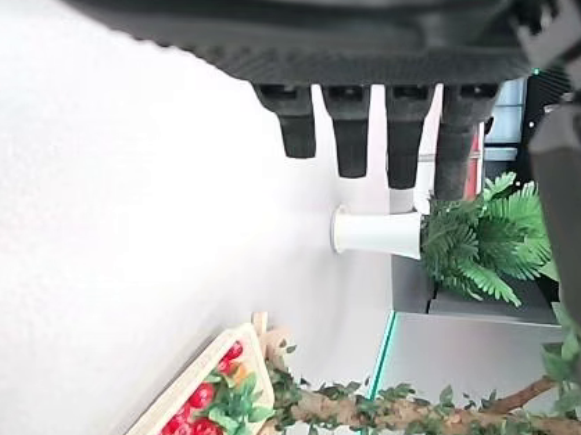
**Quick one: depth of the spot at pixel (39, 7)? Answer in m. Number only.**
0.686

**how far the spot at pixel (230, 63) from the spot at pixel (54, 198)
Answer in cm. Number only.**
72.0

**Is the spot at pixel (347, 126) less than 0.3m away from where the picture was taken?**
Yes

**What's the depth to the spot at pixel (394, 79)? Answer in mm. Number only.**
87

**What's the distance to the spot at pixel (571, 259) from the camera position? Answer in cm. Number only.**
7.5

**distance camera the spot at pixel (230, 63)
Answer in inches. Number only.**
3.2

